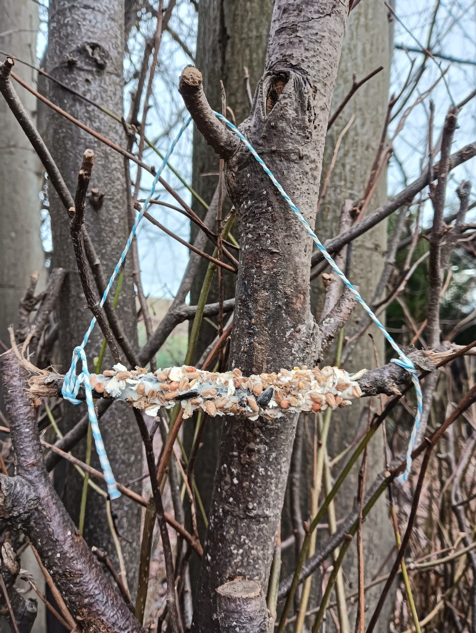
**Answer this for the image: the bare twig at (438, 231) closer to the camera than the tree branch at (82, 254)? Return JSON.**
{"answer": false}

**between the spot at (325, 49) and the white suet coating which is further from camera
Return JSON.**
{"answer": "spot at (325, 49)"}

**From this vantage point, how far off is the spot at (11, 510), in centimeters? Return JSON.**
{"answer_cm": 27.4}

